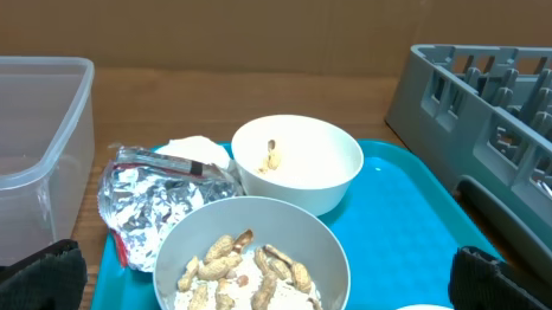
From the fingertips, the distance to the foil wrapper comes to 21.3 cm.
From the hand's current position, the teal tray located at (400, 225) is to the right.
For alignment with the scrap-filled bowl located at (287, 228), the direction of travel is right.
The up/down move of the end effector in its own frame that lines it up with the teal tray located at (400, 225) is 16.0 cm down.
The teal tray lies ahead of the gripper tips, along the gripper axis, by 19.9 cm.
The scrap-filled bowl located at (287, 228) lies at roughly 28.4 cm from the camera.
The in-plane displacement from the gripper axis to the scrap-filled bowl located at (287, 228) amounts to 1.4 cm to the right and 12.2 cm down.
